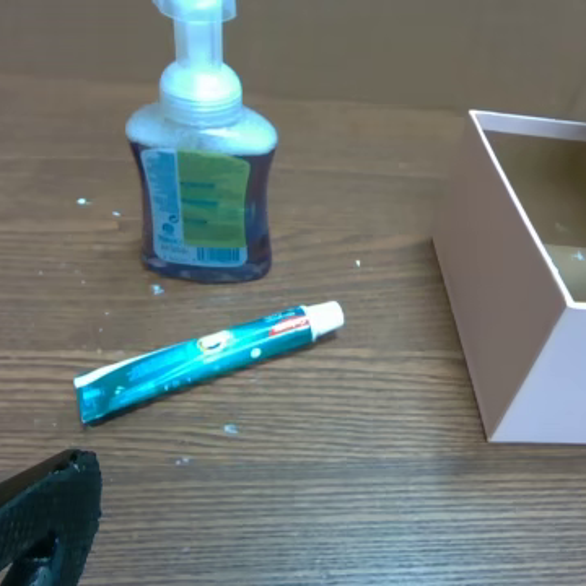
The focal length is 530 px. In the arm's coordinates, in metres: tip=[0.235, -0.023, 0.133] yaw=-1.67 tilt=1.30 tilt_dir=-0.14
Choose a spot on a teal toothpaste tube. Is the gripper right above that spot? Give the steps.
Teal toothpaste tube: at (160, 373)
Spot straight below the gripper: below the picture
Gap right in the picture ≈ -0.076 m
Gap up in the picture ≈ 0.126 m
Picture right, in the arm's axes = (cos(yaw), sin(yaw)) = (cos(-1.67), sin(-1.67)) = (-0.099, -0.995)
Picture up, in the arm's axes = (-sin(yaw), cos(yaw)) = (0.995, -0.099)
Move = gap right × picture right + gap up × picture up = -0.076 × (-0.099, -0.995) + 0.126 × (0.995, -0.099) = (0.133, 0.063) m
New position = tip + move = (0.235, -0.023) + (0.133, 0.063) = (0.368, 0.040) m
Distance to move = √(0.133² + 0.063²) = 0.147 m
Lined up (within 0.02 m)? 0.147 ≥ 0.02, so no
